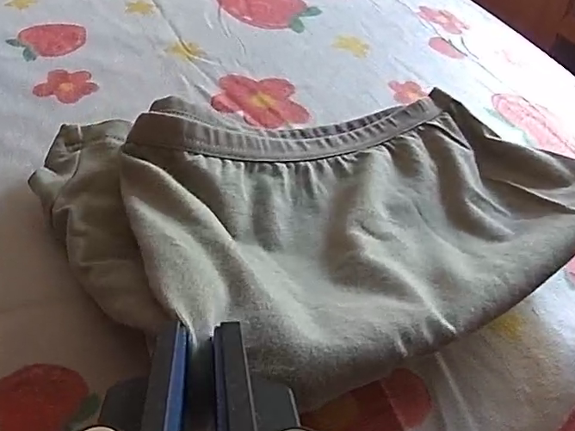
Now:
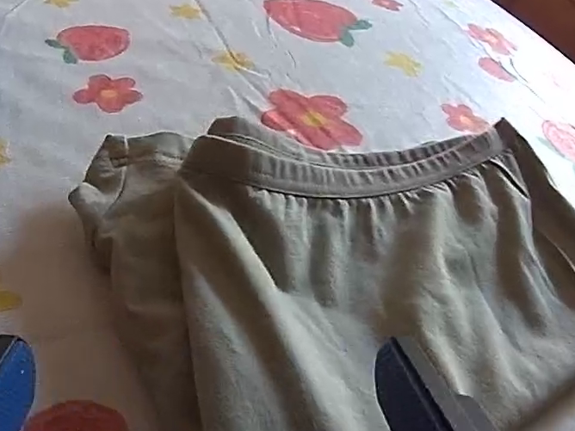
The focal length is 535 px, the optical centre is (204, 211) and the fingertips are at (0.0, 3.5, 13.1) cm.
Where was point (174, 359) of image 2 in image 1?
[129, 318]
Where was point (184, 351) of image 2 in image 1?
[137, 310]
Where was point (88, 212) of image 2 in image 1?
[45, 191]
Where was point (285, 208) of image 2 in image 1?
[222, 170]
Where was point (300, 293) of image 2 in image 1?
[244, 241]
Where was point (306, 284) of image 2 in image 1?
[250, 233]
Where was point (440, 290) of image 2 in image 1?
[381, 230]
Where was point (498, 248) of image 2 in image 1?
[442, 193]
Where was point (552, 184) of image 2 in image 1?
[489, 136]
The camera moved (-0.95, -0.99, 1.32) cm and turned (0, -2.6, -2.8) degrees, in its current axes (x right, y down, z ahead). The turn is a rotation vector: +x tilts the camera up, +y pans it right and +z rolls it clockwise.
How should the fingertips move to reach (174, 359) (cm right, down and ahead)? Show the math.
Same point in image 1: (129, 318)
Lens distortion: small
With the camera's turn undone = (129, 318) rotated by (0, 2.6, 2.8) degrees = (149, 314)
Disparity in y = 314 - 359 = -45 px
Pixels from centre = 314 - 211 = 103 px
Depth = (focal length × move down - pixels from centre × move ahead) / disparity = (535 × (-0.99) - 103 × 1.32) / (-45) = (-529.65 - 135.96) / (-45) = -665.61 / (-45) = 14.8 cm
Right of the camera = (x - centre x) × depth / focal length = (174 - 204) × 14.8 / 535 = -0.8 cm
Down from the camera = (y - centre y) × depth / focal length = (359 - 211) × 14.8 / 535 = 4.1 cm
Offset = (right, down, depth) - fingertips = (-0.8, 4.1, 14.8) - (0.0, 3.5, 13.1) = (-0.8, 0.6, 1.7) cm
If I closed now, would that point be between the fingertips? maybe
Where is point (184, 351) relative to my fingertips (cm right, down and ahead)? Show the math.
Same point in image 1: (137, 310)
Lens distortion: small
With the camera's turn undone = (137, 310) rotated by (0, 2.6, 2.8) degrees = (157, 307)
Disparity in y = 307 - 351 = -44 px
Pixels from centre = 307 - 211 = 96 px
Depth = (focal length × move down - pixels from centre × move ahead) / disparity = (535 × (-0.99) - 96 × 1.32) / (-44) = (-529.65 - 126.72) / (-44) = -656.37 / (-44) = 14.9 cm
Right of the camera = (x - centre x) × depth / focal length = (184 - 204) × 14.9 / 535 = -0.6 cm
Down from the camera = (y - centre y) × depth / focal length = (351 - 211) × 14.9 / 535 = 3.9 cm
Offset = (right, down, depth) - fingertips = (-0.6, 3.9, 14.9) - (0.0, 3.5, 13.1) = (-0.6, 0.4, 1.8) cm
If I closed now, would that point be between the fingertips? no
